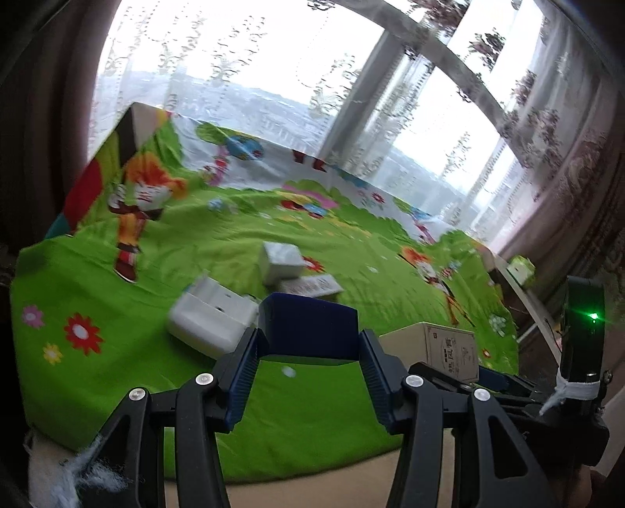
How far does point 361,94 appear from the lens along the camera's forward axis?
0.503 metres

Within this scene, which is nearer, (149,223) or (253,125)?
(149,223)

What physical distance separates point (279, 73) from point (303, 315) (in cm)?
59.9

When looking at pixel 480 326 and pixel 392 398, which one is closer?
pixel 392 398

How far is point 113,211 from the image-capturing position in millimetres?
215

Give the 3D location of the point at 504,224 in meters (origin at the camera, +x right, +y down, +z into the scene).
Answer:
(0.811, -0.188, 0.736)

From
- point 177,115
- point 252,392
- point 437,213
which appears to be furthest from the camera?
point 437,213

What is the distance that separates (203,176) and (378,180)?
1.695 feet

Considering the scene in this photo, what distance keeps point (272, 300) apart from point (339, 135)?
24.44 inches

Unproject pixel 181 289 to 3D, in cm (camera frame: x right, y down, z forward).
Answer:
(-12.6, 1.9, 21.6)

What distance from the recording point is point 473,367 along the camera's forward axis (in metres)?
0.169

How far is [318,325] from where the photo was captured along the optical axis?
0.342 feet

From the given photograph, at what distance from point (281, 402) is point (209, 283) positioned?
5.30 inches

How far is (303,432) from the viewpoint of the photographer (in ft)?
0.537

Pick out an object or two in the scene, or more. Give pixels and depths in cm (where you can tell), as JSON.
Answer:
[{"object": "small green box", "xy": [521, 269]}, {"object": "dark blue box", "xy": [309, 328], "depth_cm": 10.3}]

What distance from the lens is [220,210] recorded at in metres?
0.328

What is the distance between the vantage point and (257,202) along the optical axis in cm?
40.5

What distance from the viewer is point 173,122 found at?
345mm
